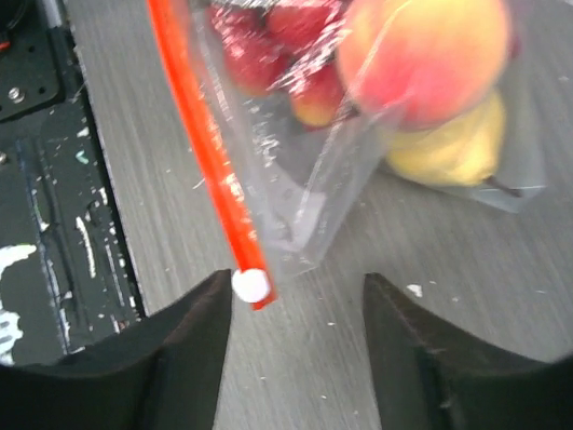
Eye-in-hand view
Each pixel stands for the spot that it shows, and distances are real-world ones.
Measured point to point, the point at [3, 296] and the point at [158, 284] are 0.127 m apart.
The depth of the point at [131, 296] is 0.320 m.
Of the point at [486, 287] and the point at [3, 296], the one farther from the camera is the point at [3, 296].
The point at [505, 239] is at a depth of 0.283 m.
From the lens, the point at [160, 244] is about 0.324 m away.
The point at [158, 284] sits 0.318 m from the camera.
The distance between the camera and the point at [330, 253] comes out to 0.301 m.
